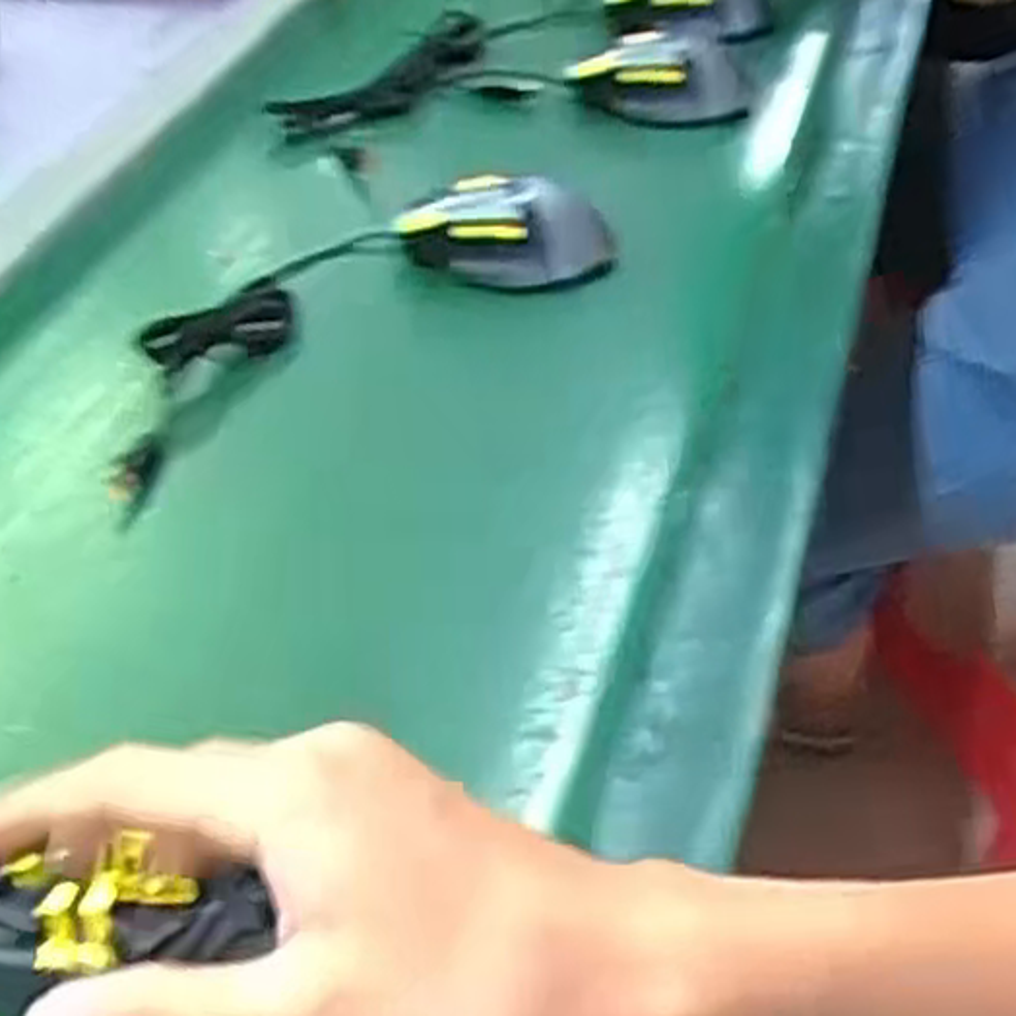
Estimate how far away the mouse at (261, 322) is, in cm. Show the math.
Edge pixels: (110, 478), (607, 219)
True span ~ 28.2 cm
Apparent span = sqrt((607 - 110)**2 + (478 - 219)**2) = 560 px
Focal length ~ 1430 px
Distance = focal length * true span / apparent span = 1430 * 28.2 / 560 = 72.0 cm
